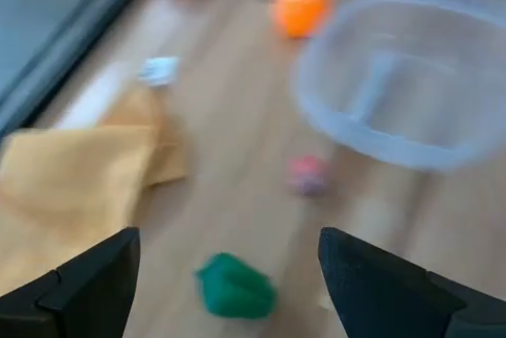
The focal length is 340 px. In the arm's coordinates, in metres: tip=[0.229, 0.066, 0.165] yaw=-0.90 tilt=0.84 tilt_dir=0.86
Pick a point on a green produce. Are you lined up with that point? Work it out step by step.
Green produce: pixel (235, 286)
Spot straight below the gripper: (265, 307)
Offset right in the picture ≈ -0.020 m
Offset up in the picture ≈ 0.013 m
Picture right, in the arm's axes = (cos(yaw), sin(yaw)) = (cos(-0.90), sin(-0.90)) = (0.622, -0.783)
Picture up, in the arm's axes = (-sin(yaw), cos(yaw)) = (0.783, 0.622)
Move = offset right * picture right + offset up * picture up = -0.020 * (0.622, -0.783) + 0.013 * (0.783, 0.622) = (-0.002, 0.024) m
Goal = tip + move = (0.229, 0.066) + (-0.002, 0.024) = (0.227, 0.090) m
Length of the move = sqrt((-0.002)^2 + 0.024^2) = 0.024 m
Lined up (within 0.02 m)? 0.024 >= 0.02, so no
